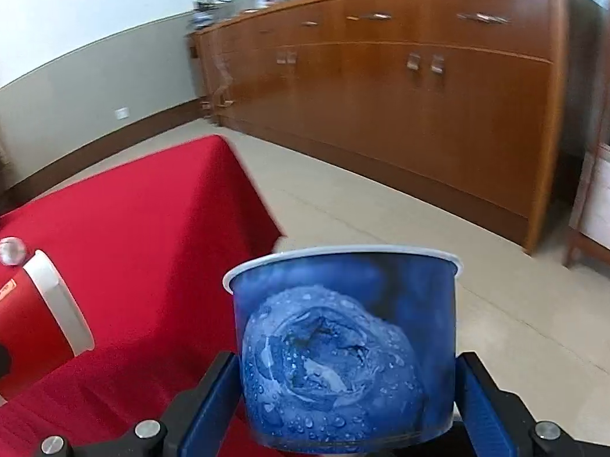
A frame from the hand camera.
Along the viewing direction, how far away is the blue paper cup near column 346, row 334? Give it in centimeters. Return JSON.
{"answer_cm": 8.4}
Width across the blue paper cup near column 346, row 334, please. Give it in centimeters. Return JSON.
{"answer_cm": 6.1}
